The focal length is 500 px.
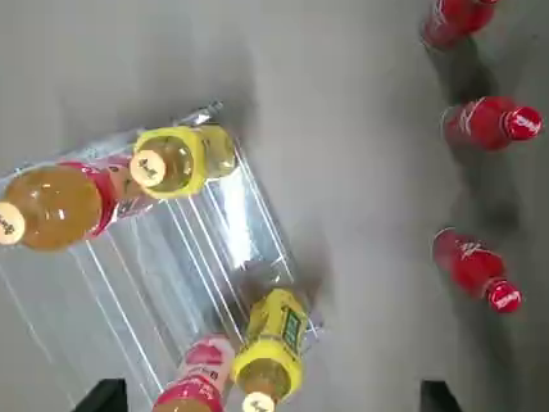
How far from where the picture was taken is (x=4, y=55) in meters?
0.62

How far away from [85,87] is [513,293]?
1.724ft

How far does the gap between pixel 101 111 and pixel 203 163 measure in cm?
23.8

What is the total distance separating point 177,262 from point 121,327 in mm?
121

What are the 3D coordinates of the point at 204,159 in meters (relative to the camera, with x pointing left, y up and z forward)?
(0.062, 0.041, 0.450)

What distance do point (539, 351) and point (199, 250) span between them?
0.45 meters

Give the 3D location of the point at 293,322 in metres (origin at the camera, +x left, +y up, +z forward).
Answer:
(-0.021, -0.132, 0.556)

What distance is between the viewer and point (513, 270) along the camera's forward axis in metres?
0.59

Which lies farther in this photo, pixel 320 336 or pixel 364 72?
pixel 320 336

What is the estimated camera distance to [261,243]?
24.59 inches

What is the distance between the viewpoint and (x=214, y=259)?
630 mm

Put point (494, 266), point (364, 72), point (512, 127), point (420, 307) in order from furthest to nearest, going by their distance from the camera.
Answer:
point (420, 307) > point (364, 72) > point (494, 266) > point (512, 127)

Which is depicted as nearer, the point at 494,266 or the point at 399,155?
the point at 494,266

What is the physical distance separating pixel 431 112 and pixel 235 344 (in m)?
0.35

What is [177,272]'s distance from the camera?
2.090ft

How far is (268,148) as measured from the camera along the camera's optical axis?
0.60 m

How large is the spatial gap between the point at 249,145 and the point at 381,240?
19.9 centimetres

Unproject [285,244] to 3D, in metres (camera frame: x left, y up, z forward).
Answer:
(-0.014, -0.048, 0.622)

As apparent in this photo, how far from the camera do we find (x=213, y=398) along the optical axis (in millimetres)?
447

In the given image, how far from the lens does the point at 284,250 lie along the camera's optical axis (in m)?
0.62

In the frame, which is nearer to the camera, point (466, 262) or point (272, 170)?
point (466, 262)

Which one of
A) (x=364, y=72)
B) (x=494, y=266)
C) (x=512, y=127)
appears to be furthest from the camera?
(x=364, y=72)

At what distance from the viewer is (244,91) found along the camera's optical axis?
0.60 m
